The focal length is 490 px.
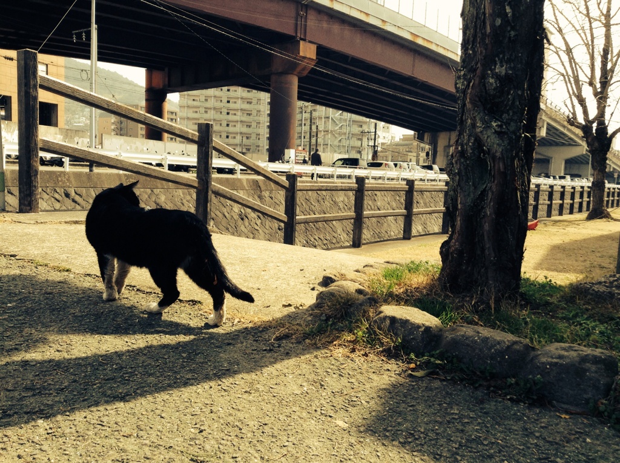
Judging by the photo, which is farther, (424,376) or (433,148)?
(433,148)

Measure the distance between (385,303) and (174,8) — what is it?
2421cm

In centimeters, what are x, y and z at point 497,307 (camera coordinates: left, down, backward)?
(-161, 65, -421)

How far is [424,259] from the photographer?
10023mm

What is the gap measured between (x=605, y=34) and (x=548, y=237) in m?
8.67

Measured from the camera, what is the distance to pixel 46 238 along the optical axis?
568 cm

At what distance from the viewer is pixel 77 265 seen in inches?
191

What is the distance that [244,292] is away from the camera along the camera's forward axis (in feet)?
12.2

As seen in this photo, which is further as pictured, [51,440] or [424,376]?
[424,376]

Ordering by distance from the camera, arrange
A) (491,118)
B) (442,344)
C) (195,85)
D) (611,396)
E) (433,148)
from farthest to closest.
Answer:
1. (433,148)
2. (195,85)
3. (491,118)
4. (442,344)
5. (611,396)

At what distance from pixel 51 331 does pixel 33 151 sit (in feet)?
10.3

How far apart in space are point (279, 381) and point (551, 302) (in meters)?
2.88

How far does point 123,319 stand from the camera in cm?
374

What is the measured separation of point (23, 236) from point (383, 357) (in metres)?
4.44

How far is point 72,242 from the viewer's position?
5633 millimetres

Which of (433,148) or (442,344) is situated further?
(433,148)

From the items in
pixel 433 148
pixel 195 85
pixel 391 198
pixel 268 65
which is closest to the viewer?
pixel 391 198

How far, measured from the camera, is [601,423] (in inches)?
105

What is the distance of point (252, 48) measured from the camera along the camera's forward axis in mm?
30016

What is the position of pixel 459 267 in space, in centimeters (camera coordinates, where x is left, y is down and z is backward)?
(-138, 33, -451)

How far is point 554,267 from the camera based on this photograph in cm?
918

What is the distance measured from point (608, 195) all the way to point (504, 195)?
37748 millimetres

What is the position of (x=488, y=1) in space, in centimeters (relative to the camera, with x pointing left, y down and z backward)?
(-154, -198, -422)
